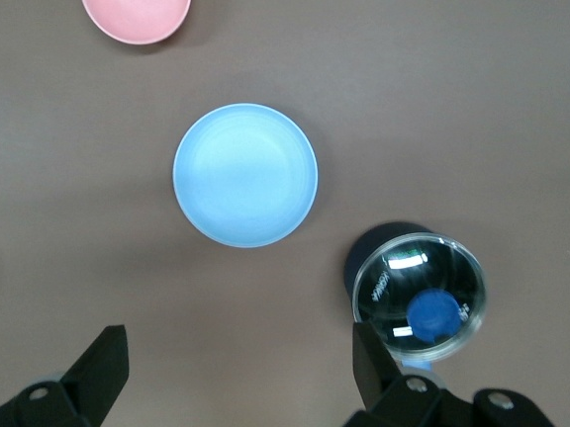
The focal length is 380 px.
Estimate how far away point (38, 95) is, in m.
0.535
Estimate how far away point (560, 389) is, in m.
0.592
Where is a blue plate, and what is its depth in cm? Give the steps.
Location: (244, 167)
Edge pixels: (173, 175), (317, 175)
Apparent size = 317 - 173 = 144 px
Real size ≈ 19.9 cm
Distance = focal length × real size / apparent size = 380 × 19.9 / 144 = 52.5 cm
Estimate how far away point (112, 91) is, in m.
0.533
